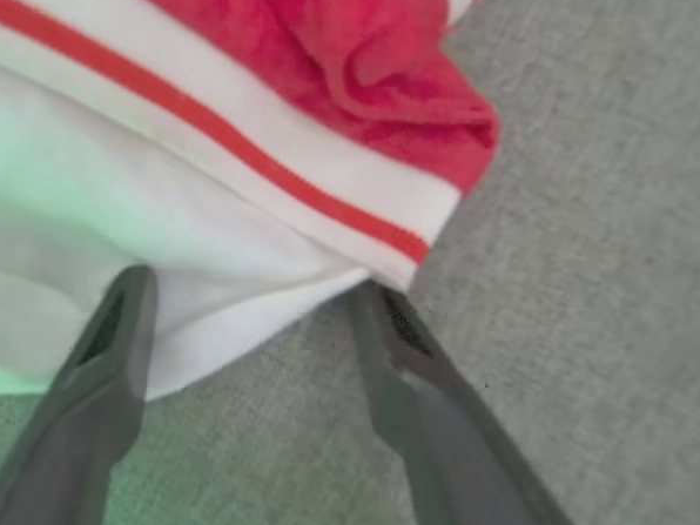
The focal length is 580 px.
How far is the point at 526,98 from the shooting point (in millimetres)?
113

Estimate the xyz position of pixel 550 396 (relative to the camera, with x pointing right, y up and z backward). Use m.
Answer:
(0.035, -0.023, -0.113)

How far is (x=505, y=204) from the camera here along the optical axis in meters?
0.113

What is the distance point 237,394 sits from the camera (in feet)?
0.366

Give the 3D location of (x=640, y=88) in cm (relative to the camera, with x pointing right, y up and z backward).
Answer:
(5.4, 3.3, -11.4)

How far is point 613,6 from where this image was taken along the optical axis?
0.114 metres

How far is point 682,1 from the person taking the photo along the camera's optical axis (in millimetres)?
115

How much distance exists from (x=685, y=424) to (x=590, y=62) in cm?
6.7

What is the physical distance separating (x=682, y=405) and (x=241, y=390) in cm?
7.9

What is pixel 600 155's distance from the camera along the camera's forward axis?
0.114m

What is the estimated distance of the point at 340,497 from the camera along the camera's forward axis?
11.2cm

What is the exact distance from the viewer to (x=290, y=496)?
0.112 metres

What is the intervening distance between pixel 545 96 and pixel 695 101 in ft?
0.089

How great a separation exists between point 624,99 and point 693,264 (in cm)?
3.2

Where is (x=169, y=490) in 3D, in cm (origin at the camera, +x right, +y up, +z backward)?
(-3.5, -4.4, -11.1)

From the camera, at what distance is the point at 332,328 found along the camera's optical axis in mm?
112

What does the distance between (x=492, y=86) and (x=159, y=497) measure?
10.1 cm

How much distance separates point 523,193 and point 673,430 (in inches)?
1.91
